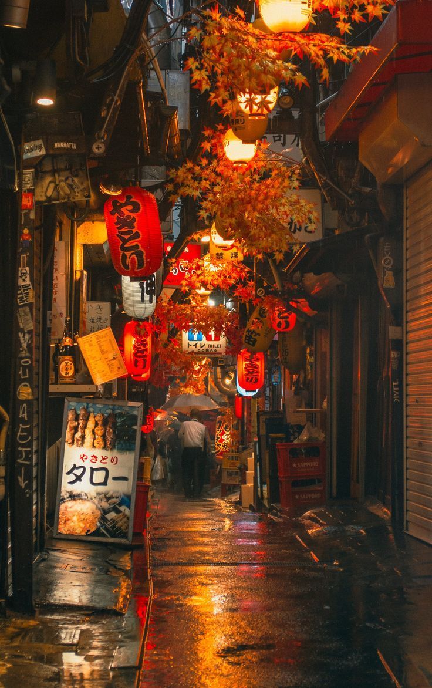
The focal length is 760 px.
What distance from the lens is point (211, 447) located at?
111 feet

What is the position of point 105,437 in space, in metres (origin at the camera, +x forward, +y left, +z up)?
(11.42, 1.67, -1.41)

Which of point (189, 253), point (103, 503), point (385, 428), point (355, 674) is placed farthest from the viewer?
point (189, 253)

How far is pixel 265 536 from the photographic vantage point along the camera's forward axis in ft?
45.4

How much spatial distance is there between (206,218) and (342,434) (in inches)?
255

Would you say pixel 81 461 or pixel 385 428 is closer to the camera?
pixel 81 461

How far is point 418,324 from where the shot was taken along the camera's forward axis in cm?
1152

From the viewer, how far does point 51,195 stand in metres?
9.66

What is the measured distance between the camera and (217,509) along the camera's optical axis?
2039cm

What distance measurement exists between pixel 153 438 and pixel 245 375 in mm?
8520

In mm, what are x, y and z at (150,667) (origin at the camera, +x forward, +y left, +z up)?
(6156, 533, -2636)

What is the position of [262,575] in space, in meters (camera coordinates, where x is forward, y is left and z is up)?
(9.94, -0.61, -3.04)

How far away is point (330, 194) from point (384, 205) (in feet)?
7.99

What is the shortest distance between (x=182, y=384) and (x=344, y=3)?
113 ft

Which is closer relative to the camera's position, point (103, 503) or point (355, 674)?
point (355, 674)

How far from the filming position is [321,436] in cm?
1831

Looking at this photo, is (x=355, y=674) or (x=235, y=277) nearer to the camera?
(x=355, y=674)

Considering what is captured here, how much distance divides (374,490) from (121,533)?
266 inches

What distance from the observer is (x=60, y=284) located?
12055 mm

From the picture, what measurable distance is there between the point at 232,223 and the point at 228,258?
5539 mm

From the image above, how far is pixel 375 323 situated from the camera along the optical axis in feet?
52.6

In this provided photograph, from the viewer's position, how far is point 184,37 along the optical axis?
945cm

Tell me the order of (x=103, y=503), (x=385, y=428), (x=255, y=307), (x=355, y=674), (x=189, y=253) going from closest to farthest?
(x=355, y=674), (x=103, y=503), (x=385, y=428), (x=255, y=307), (x=189, y=253)
